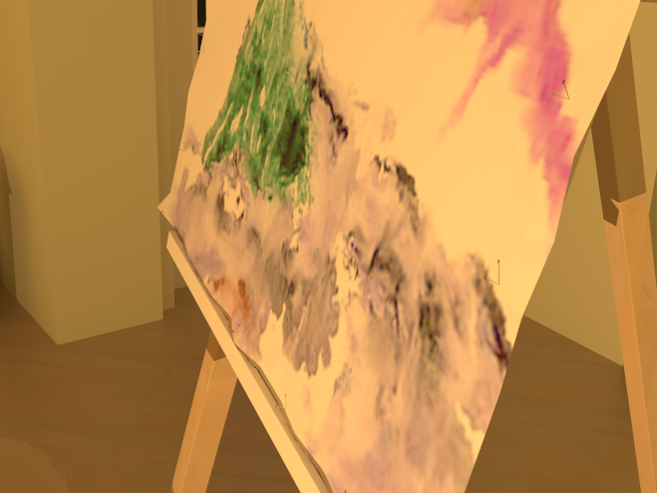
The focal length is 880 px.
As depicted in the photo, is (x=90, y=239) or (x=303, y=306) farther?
(x=90, y=239)

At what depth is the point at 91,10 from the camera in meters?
2.41

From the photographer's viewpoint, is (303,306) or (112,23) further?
(112,23)

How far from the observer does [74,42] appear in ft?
7.91

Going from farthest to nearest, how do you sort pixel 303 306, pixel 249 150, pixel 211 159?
pixel 211 159 > pixel 249 150 > pixel 303 306

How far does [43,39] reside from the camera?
2363 millimetres

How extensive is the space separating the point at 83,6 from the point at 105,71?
0.59ft

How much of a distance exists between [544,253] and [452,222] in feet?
0.43

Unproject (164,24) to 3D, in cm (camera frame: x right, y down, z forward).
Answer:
(-47, -64, 261)

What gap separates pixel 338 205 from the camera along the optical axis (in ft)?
3.15

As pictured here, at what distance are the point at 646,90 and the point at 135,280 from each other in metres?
1.61

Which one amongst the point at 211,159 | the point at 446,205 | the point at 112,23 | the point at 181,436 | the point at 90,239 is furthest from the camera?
the point at 90,239

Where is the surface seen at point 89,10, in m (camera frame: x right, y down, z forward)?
(-0.63, -0.62, 2.41)

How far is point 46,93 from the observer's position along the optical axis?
2.41 m

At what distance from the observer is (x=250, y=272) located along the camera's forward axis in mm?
1184

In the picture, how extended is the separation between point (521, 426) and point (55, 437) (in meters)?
1.21

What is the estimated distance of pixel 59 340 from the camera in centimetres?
267

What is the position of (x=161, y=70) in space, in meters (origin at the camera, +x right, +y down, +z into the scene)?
(-0.49, -0.51, 2.64)

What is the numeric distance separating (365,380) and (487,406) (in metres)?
0.20

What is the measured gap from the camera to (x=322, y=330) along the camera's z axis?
3.14 ft

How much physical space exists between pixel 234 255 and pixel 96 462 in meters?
1.10

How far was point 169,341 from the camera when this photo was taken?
2.72m

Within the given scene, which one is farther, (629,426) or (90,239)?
(90,239)
